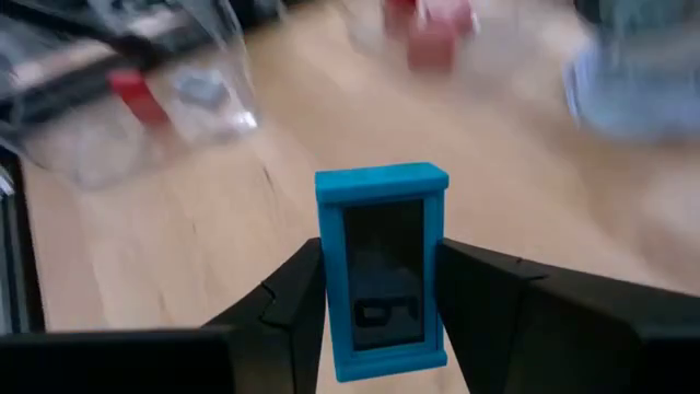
In reality, the small digit display is two centimetres wide.
From the small digit display located at (x=383, y=224) to the blue rectangle located at (x=385, y=189) it is one centimetre.
